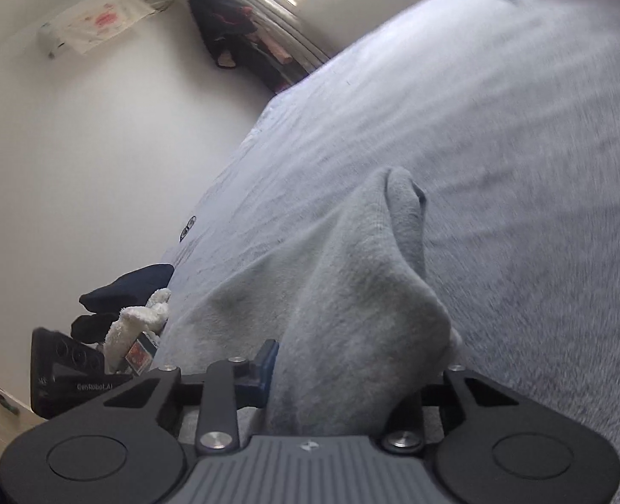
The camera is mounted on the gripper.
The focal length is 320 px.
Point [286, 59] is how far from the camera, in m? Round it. 2.2 meters
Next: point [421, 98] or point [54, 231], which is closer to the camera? point [421, 98]
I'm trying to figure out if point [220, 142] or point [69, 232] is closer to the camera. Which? point [69, 232]
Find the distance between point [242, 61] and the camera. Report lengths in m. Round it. 2.3 meters
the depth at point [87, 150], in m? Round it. 1.5 meters
